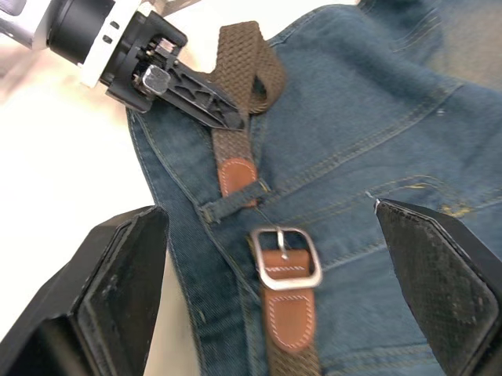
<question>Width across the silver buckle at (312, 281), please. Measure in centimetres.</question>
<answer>About 3.9cm</answer>
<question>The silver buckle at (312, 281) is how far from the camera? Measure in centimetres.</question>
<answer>About 18.2cm</answer>
